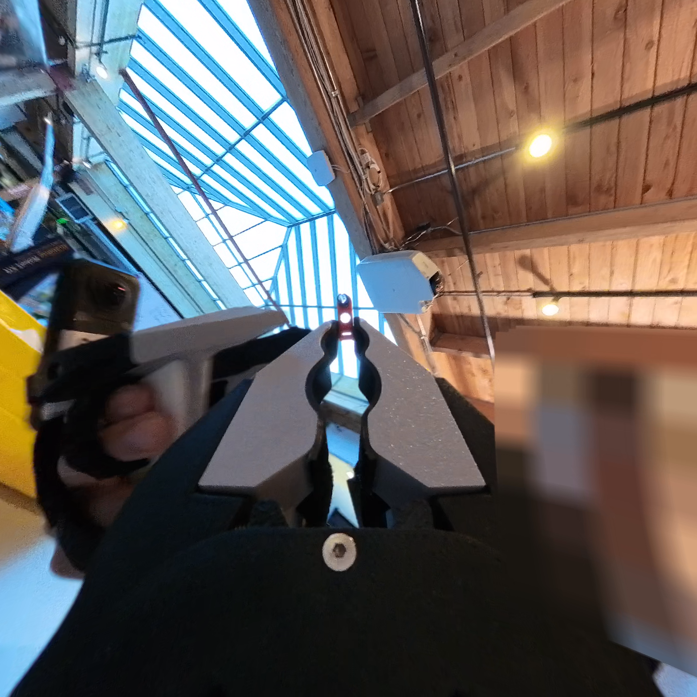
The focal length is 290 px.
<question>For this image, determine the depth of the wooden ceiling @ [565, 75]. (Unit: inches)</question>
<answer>Approximately 67.7 in</answer>
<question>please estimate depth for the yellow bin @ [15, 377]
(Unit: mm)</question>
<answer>Approximately 265 mm</answer>
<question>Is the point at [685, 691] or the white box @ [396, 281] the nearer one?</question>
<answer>The point at [685, 691]</answer>
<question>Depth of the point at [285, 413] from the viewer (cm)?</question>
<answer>Approximately 8.3 cm</answer>
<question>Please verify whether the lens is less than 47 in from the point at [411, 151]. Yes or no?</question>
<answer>No</answer>
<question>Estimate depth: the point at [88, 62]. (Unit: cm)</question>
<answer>Approximately 441.1 cm</answer>
